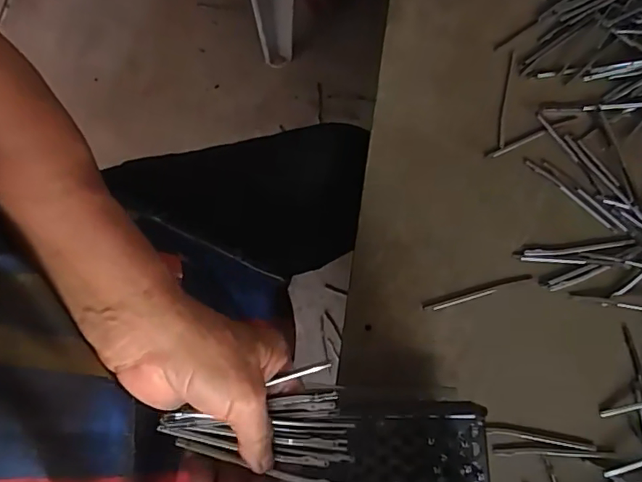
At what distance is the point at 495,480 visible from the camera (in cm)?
42.9

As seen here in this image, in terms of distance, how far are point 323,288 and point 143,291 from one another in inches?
28.39

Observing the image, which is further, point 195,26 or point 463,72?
point 195,26

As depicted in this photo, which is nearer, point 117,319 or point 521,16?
point 117,319

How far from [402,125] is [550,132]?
0.488 feet

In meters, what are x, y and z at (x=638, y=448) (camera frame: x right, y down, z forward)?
(0.270, 0.177, 0.439)

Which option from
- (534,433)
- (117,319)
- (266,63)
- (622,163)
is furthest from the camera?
(266,63)

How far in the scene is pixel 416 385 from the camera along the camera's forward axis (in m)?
0.446

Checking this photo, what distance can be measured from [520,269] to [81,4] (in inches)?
41.17

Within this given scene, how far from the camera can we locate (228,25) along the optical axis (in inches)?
42.86

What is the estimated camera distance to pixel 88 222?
0.271m

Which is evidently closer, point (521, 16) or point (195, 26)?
point (521, 16)

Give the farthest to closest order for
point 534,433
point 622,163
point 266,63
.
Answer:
point 266,63
point 622,163
point 534,433

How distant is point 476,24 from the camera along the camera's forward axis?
52.7cm

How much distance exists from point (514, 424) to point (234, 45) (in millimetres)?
915

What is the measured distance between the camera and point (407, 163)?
0.488 m

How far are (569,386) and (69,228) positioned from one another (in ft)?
1.364

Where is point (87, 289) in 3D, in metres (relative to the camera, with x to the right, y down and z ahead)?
(-0.122, 0.026, 0.270)

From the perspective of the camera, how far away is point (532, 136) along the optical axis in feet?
1.675

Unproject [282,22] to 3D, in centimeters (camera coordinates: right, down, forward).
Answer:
(-7.3, -41.7, 98.4)

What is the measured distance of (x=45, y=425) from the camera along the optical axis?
0.235 meters

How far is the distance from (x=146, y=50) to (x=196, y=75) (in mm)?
120

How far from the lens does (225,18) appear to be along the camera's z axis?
3.607 ft
